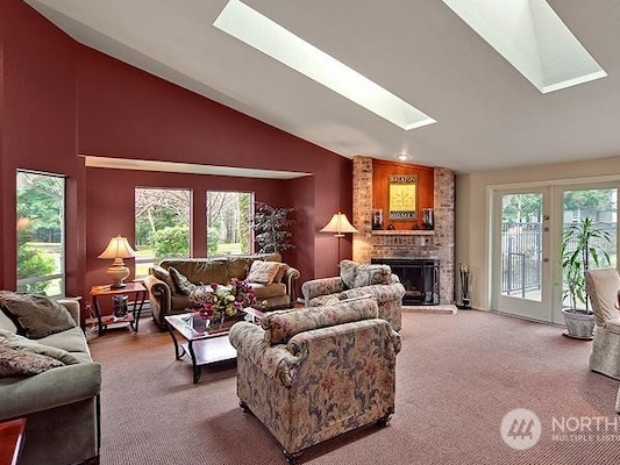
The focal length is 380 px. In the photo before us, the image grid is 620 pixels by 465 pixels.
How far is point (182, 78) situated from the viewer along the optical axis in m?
5.29

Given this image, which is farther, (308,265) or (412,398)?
(308,265)

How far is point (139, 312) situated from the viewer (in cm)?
551

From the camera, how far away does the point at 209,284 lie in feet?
19.4

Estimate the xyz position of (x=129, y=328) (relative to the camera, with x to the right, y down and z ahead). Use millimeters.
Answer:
(-2440, 1304, 5368)

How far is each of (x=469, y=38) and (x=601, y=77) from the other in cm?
117

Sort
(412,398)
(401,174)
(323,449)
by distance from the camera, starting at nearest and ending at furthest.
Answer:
(323,449) < (412,398) < (401,174)

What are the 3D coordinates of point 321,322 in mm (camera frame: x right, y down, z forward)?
(82, 602, 2565)

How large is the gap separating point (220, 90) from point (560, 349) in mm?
5227

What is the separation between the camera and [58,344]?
319 cm

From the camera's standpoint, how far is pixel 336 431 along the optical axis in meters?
2.50

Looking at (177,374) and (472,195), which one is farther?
(472,195)

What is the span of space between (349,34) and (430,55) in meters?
0.71

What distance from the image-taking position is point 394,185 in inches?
265

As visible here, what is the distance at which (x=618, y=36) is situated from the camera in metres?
2.46

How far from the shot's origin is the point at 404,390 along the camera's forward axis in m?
3.29

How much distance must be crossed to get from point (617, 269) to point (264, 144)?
17.2ft

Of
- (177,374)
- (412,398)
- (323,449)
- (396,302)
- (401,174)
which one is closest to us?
(323,449)

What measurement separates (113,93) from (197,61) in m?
1.51

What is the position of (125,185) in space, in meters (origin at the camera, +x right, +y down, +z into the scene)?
(-2.84, -0.73, 6.08)

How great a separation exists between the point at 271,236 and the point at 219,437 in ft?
15.1

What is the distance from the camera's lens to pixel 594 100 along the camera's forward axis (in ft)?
10.9

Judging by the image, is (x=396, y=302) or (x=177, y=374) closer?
(x=177, y=374)
